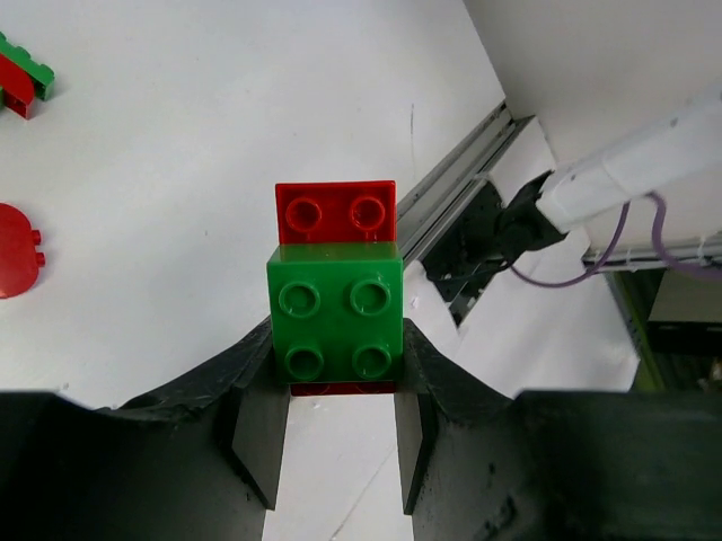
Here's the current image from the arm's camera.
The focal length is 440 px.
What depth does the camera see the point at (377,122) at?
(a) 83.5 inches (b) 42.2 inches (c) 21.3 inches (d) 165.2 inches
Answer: c
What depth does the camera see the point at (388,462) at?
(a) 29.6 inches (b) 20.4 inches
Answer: b
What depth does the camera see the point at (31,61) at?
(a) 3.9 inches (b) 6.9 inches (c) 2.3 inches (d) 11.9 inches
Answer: d
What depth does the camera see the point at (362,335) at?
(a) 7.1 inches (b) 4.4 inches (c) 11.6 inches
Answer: b
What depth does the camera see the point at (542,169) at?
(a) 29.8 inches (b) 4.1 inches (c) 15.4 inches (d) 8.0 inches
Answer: a
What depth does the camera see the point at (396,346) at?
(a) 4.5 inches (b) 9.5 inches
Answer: a
